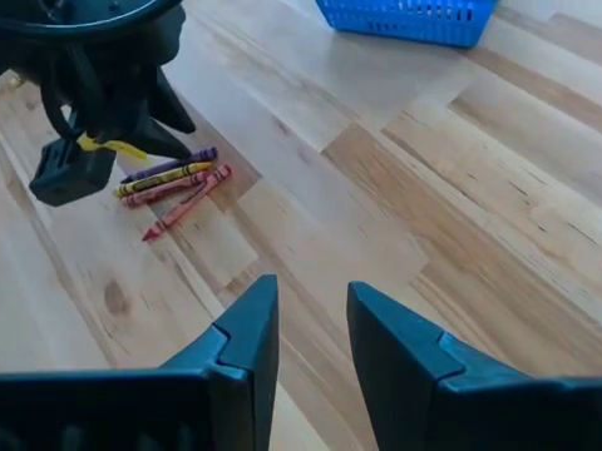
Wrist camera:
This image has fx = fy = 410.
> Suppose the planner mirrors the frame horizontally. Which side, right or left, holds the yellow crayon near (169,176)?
right
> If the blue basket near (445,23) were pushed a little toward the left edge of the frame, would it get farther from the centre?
no
